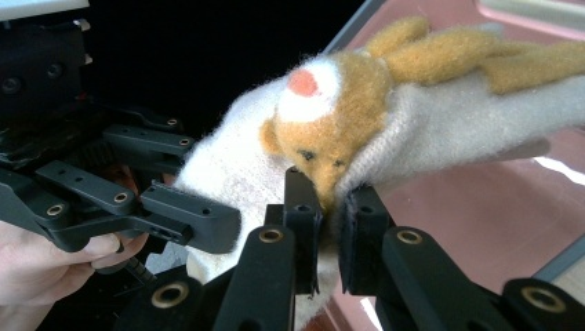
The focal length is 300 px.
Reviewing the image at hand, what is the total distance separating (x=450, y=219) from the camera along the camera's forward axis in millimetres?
217

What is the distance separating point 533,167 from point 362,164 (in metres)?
0.168

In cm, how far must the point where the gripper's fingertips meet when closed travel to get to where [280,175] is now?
2.3

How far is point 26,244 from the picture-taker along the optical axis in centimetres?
15.3

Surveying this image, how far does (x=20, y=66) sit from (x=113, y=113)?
0.046 m

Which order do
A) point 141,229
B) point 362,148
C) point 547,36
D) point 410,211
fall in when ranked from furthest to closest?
point 410,211 → point 547,36 → point 141,229 → point 362,148

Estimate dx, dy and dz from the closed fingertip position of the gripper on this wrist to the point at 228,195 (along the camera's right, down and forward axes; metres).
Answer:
(-0.037, 0.006, 0.018)

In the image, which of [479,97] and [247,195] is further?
[247,195]

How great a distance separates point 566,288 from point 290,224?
0.617 ft

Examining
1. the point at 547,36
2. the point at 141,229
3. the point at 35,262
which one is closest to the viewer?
the point at 141,229

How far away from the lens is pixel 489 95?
3.94 inches

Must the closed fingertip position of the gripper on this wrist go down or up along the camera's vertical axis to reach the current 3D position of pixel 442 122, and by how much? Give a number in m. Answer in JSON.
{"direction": "up", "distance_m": 0.021}

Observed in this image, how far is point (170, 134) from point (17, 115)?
0.218ft

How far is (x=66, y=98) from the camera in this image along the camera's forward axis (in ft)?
0.514

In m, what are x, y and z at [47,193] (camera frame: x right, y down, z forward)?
(-0.101, 0.012, 0.123)

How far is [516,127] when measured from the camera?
9.8 centimetres

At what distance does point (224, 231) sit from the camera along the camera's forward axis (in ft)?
0.430

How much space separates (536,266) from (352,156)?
0.163 meters

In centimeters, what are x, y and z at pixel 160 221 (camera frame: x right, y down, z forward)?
(-5.3, 2.2, 12.0)

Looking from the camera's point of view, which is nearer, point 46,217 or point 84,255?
point 46,217

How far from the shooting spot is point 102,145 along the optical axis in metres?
0.153

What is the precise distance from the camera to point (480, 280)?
0.630ft

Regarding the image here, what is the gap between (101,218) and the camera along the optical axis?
0.121 metres

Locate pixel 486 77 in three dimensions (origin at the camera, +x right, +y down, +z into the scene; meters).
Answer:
(0.067, -0.030, 0.102)

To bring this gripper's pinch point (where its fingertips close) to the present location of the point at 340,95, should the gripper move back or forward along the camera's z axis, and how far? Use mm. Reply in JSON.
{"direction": "back", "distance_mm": 23}

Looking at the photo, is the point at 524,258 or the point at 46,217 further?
the point at 524,258

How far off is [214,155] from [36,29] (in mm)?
106
